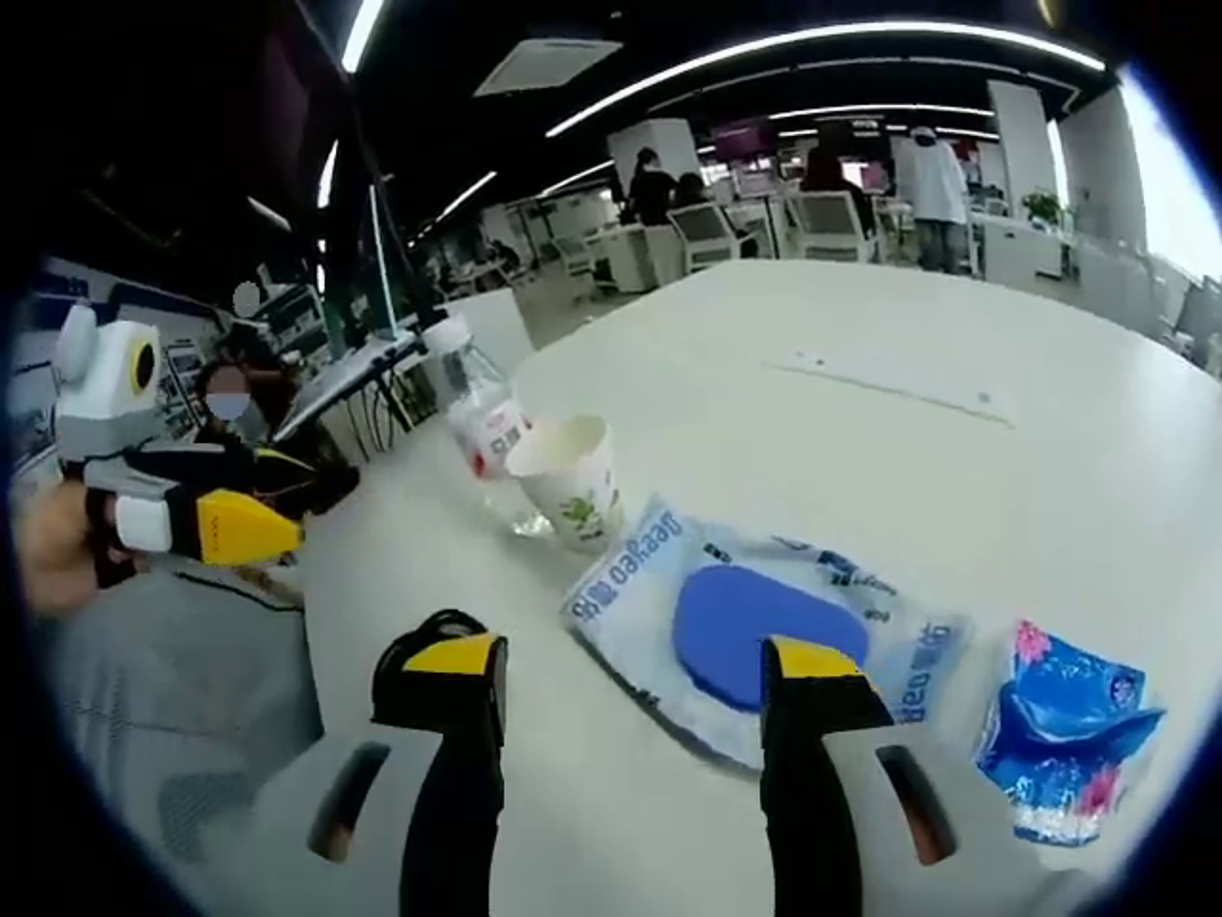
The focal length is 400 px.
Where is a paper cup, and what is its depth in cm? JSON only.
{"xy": [579, 472], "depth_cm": 23.8}
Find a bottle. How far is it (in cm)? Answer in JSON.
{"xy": [485, 419], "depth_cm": 25.8}
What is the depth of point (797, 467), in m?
0.295
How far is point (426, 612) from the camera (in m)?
0.275
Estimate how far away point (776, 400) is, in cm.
37.7
